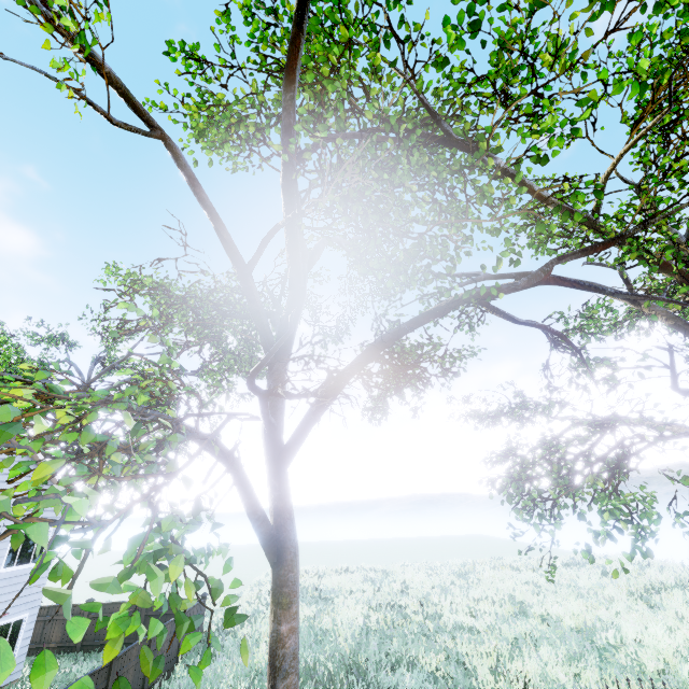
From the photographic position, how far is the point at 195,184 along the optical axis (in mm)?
6480

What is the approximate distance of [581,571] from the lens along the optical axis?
1092 inches

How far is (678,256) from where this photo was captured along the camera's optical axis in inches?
205

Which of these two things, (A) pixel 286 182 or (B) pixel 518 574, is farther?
(B) pixel 518 574

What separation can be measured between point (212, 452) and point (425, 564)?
3515 centimetres

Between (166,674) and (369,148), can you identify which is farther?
(166,674)

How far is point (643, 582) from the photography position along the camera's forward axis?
75.7 feet

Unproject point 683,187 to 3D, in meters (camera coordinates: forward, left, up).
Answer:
(5.22, -5.13, 2.37)

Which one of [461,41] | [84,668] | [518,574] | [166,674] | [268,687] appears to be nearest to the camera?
[461,41]

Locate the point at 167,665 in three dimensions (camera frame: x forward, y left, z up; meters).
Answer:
(12.91, 6.64, -12.05)

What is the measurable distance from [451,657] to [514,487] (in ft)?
39.5

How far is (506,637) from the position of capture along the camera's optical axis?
599 inches

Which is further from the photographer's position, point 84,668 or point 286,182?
point 84,668

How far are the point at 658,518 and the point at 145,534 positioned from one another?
24.4 ft

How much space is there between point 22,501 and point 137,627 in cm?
165

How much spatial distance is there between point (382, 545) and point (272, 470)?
6094 cm

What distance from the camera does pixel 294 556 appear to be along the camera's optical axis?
6.07 meters

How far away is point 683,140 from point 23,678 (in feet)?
91.1

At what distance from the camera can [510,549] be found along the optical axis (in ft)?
152

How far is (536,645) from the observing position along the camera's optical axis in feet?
49.1

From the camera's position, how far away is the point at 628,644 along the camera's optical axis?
1383cm

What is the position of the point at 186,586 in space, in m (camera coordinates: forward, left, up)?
(2.33, 1.07, -1.63)

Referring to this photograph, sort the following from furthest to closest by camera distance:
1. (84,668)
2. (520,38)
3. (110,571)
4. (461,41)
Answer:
(110,571)
(84,668)
(520,38)
(461,41)
